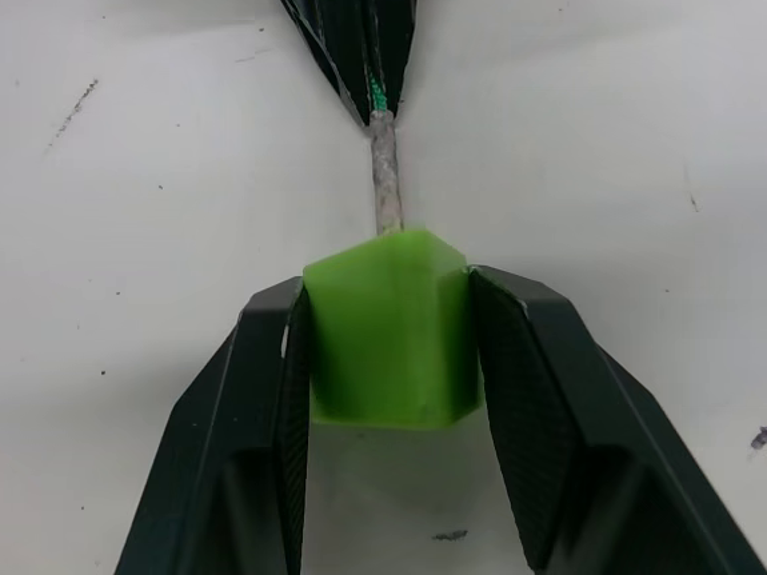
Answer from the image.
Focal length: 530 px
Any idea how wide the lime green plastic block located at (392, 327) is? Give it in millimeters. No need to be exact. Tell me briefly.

roughly 27 mm

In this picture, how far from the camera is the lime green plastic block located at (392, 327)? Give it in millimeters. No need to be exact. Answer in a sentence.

That's 79 mm.

